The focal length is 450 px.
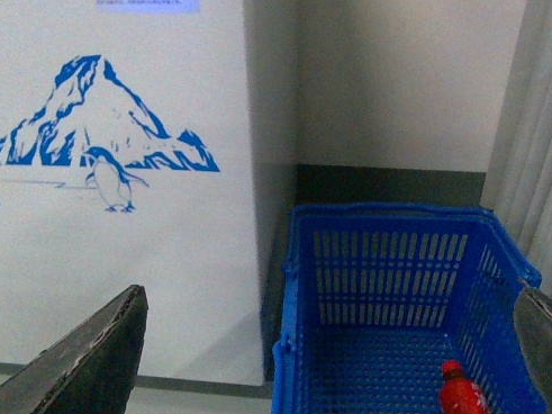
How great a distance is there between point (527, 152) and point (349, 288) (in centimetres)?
40.2

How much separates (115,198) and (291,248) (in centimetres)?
24.6

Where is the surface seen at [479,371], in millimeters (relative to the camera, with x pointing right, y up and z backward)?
(315, -255, -682)

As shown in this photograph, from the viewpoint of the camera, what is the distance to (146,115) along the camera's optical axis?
1.539 feet

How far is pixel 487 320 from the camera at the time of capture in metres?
0.66

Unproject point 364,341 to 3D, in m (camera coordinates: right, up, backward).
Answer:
(0.156, -0.236, -0.784)

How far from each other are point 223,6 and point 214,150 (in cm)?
14.5

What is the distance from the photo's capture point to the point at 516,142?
31.87 inches

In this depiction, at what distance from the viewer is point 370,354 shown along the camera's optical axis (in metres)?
0.76

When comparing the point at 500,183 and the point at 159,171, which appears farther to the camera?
the point at 500,183

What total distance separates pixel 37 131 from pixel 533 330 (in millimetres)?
521

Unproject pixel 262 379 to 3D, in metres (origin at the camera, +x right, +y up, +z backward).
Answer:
(-0.020, -0.260, -0.676)

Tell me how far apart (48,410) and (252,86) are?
16.92 inches

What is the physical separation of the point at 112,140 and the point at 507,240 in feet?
1.71

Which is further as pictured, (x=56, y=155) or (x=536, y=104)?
(x=536, y=104)

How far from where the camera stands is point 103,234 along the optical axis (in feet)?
1.82

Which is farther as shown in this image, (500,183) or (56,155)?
(500,183)

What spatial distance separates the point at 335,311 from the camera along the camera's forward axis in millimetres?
800

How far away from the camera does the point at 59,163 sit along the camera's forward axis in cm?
51.1

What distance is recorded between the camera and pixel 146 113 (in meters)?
0.47

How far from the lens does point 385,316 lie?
79.7cm
